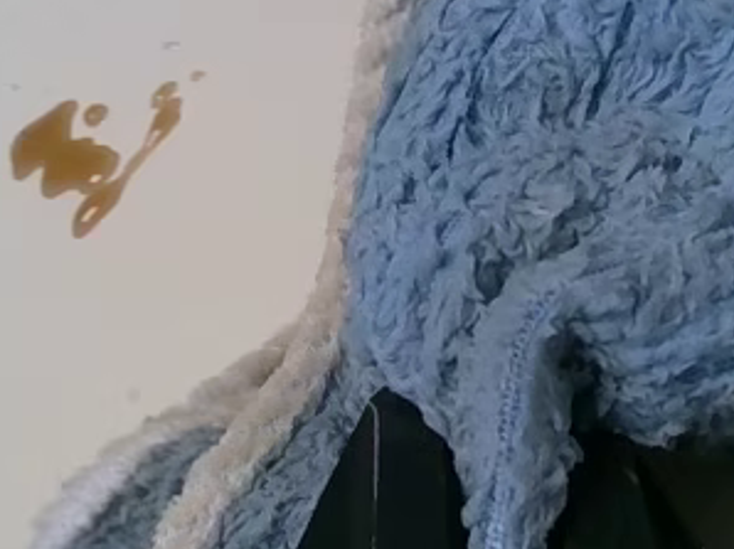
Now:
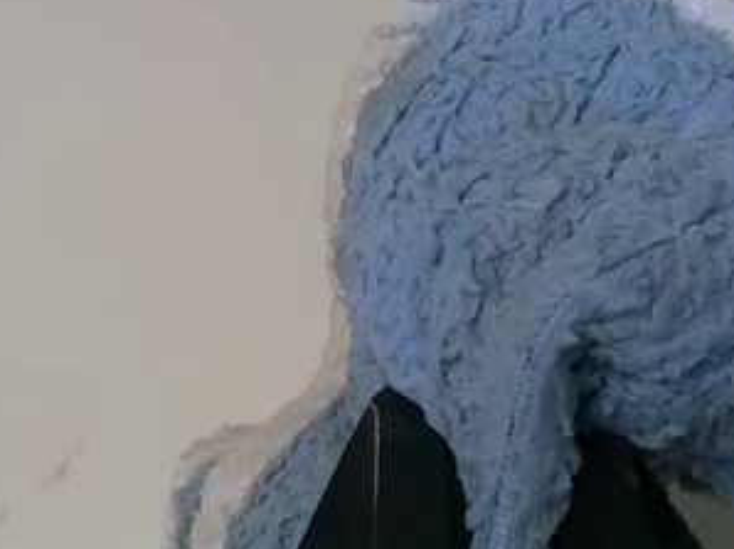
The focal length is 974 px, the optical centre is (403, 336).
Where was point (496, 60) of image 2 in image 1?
moved
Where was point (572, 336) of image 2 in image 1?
moved
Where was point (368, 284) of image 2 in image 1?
moved
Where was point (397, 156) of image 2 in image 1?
moved
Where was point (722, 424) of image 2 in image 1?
on the gripper
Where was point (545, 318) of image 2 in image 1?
moved
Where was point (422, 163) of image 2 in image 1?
moved
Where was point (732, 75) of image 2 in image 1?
moved
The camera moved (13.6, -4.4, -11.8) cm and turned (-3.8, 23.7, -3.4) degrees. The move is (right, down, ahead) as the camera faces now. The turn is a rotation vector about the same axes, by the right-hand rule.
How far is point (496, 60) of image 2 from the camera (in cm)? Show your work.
Match in image 1: it moved, so can't triangulate
Depth ≈ 11.2 cm
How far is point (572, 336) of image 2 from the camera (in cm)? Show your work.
Match in image 1: it moved, so can't triangulate
Depth ≈ 9.9 cm
